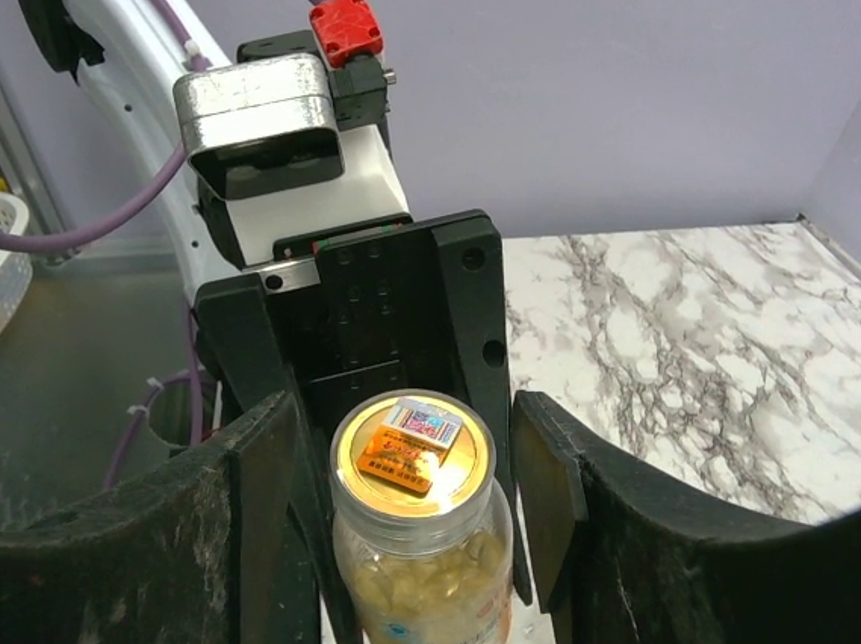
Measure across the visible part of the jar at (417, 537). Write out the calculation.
Real size ≈ 4.8 cm
Opposite edges: (333, 541), (511, 534)
Apparent size = √((511 − 333)² + (541 − 534)²) = 178 px
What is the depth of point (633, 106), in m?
0.741
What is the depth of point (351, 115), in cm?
18.0
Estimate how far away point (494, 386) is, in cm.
20.0
